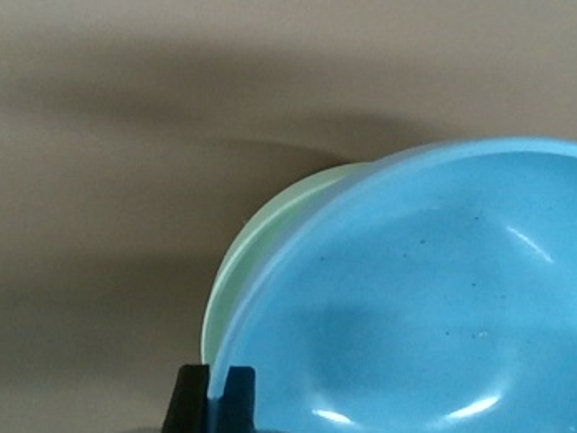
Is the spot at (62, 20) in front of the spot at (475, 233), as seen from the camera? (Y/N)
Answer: N
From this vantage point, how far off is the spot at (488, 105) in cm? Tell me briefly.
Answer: It's 27.8 centimeters away.
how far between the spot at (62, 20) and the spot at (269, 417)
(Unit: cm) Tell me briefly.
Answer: 15.8 centimeters or so.
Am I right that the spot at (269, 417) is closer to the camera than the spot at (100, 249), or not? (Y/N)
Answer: Y
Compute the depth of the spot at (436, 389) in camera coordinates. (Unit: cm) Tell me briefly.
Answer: The depth is 19.1 centimeters.
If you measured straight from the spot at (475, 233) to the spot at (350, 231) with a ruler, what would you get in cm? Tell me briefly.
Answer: About 3.4 centimeters.
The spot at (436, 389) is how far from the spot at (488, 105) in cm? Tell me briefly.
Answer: I get 13.7 centimeters.
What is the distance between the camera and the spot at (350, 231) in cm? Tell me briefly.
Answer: The camera is 17.4 centimeters from the spot at (350, 231).
